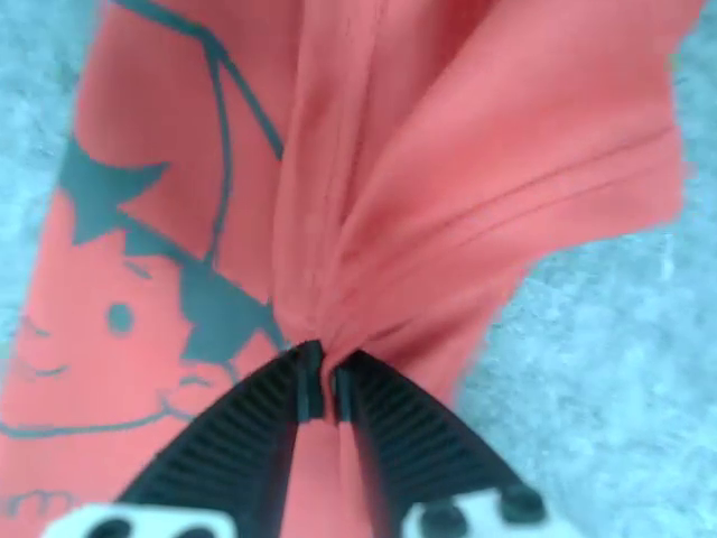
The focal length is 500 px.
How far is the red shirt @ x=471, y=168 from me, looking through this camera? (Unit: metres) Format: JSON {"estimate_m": 0.125}
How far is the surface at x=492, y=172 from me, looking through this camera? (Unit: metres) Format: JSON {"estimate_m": 0.125}
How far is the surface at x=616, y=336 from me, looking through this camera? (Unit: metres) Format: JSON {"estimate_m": 0.152}
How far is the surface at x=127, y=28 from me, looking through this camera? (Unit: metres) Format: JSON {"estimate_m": 0.124}
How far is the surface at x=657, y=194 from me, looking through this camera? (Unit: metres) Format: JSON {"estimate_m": 0.131}
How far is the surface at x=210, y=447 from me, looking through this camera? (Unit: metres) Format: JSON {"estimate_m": 0.092}
